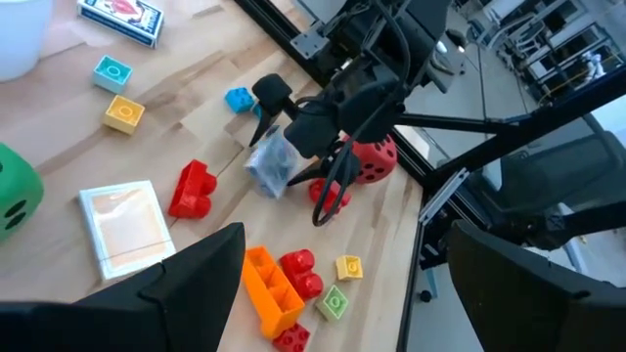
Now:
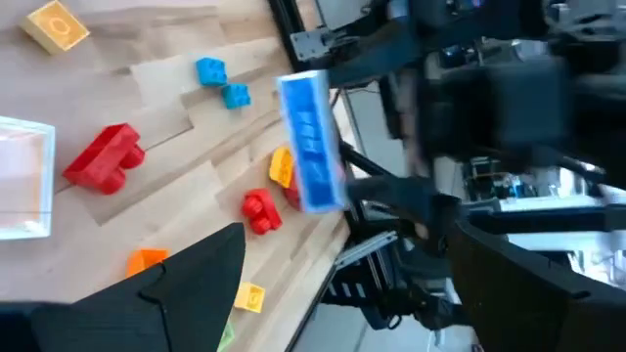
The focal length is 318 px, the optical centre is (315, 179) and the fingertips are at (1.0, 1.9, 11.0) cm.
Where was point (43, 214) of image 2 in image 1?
[167, 242]
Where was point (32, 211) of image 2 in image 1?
[159, 242]
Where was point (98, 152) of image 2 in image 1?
[183, 187]
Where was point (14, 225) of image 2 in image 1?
[151, 254]
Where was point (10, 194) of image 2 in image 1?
[142, 234]
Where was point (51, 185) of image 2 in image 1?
[163, 221]
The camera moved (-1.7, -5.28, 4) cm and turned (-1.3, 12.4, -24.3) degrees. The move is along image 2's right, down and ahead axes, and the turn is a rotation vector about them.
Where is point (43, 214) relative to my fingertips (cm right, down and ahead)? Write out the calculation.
Match in image 1: (167, 242)
Lens distortion: small
With the camera's turn undone = (167, 242) rotated by (1.3, -12.4, 24.3) degrees = (61, 152)
Disparity in y = 152 − 214 = -62 px
Pixels from centre = 152 − 179 = -27 px
Depth = (focal length × move down − pixels from centre × move ahead) ÷ disparity = (318 × (-5.28) − (-27) × 4) ÷ (-62) = (-1679.04 − (-108)) ÷ (-62) = -1571.04 ÷ (-62) = 25.3 cm
Right of the camera ≈ -22.0 cm
Down from the camera ≈ 2.9 cm
From the fingertips = (right, down, depth) − fingertips = (-22.0, 2.9, 25.3) − (1.0, 1.9, 11.0) = (-23.0, 1.0, 14.3) cm
Between the fingers? no
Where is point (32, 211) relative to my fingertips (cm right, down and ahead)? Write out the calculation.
Match in image 1: (159, 242)
Lens distortion: small
With the camera's turn undone = (159, 242) rotated by (1.3, -12.4, 24.3) degrees = (51, 148)
Disparity in y = 148 − 211 = -63 px
Pixels from centre = 148 − 179 = -31 px
Depth = (focal length × move down − pixels from centre × move ahead) ÷ disparity = (318 × (-5.28) − (-31) × 4) ÷ (-63) = (-1679.04 − (-124)) ÷ (-63) = -1555.04 ÷ (-63) = 24.7 cm
Right of the camera ≈ -22.3 cm
Down from the camera ≈ 2.6 cm
From the fingertips = (right, down, depth) − fingertips = (-22.3, 2.6, 24.7) − (1.0, 1.9, 11.0) = (-23.3, 0.7, 13.7) cm
Between the fingers? no
